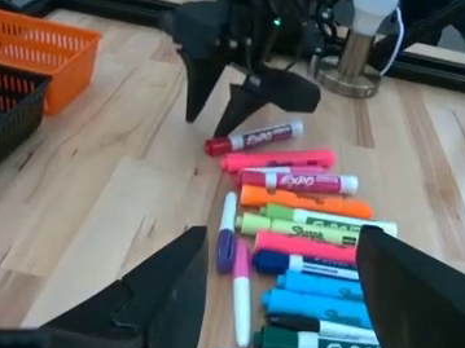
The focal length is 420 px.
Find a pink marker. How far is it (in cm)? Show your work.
Position in the image: (286, 181)
Edges: (241, 180), (357, 184)
Size in the image = √((357 − 241)² + (184 − 180)²) = 116 px
Physical size ≈ 11.6 cm
Depth = focal length × physical size / size in the image = 420 × 11.6 / 116 = 42.0 cm
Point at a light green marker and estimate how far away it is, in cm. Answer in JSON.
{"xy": [277, 211], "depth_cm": 36.6}
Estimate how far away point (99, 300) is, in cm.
6.7
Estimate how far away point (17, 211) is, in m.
0.339
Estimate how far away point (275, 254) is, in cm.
32.9
